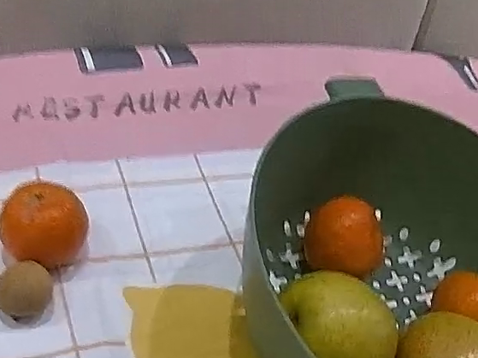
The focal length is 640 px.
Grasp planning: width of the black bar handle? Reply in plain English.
I don't see the black bar handle anywhere in the frame.
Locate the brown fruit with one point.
23,291
